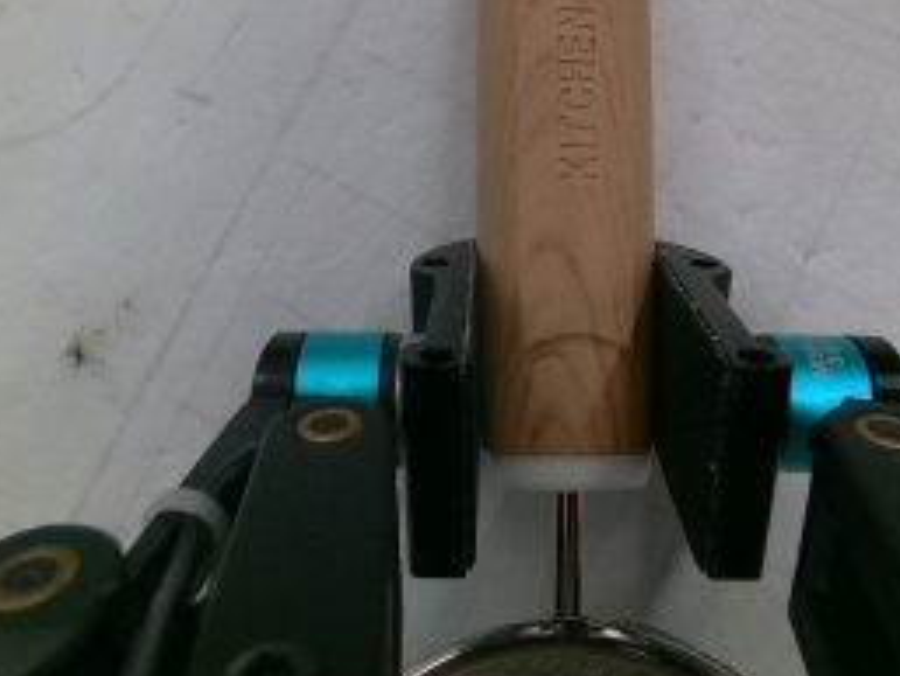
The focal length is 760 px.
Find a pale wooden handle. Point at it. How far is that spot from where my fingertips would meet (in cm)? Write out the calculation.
Where the fingertips would meet: pixel (555, 320), depth: about 11.4 cm
Pale wooden handle: pixel (565, 236), depth: about 8.4 cm
Forward = object depth - fingertip depth = 8.4 - 11.4 = -3.0 cm
Right of the fingertips: about -0.1 cm
Down from the fingertips: about -1.1 cm
Total distance = sqrt(forward^2 + right^2 + down^2) = sqrt((-3.0)^2 + (-0.1)^2 + (-1.1)^2) = 3.2 cm
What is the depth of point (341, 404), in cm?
6.9
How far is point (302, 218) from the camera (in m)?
0.116
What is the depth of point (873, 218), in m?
0.114
